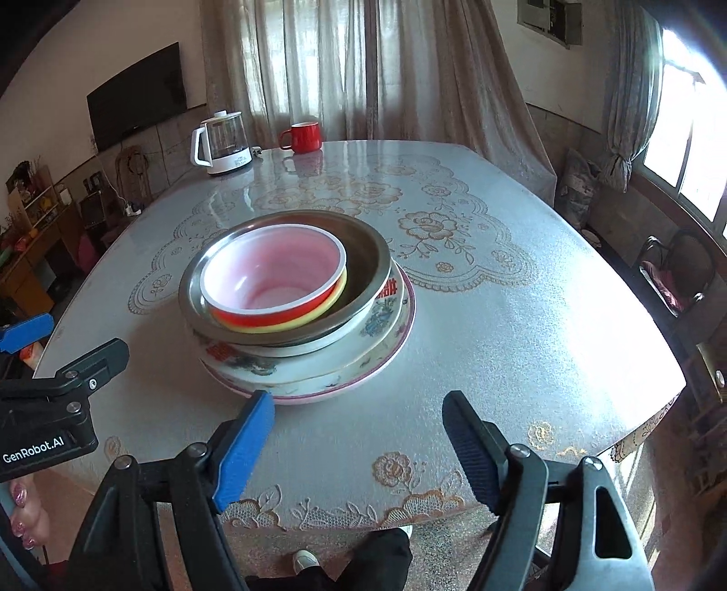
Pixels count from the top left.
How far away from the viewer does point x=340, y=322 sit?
I'd say 165mm.
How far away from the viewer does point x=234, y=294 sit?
I'd say 210mm.
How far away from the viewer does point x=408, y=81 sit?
I'd say 1283mm.
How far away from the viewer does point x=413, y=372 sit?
I'd say 225mm.
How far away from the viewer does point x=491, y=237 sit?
I'd say 367mm.
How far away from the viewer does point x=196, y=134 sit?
I'd say 492mm.
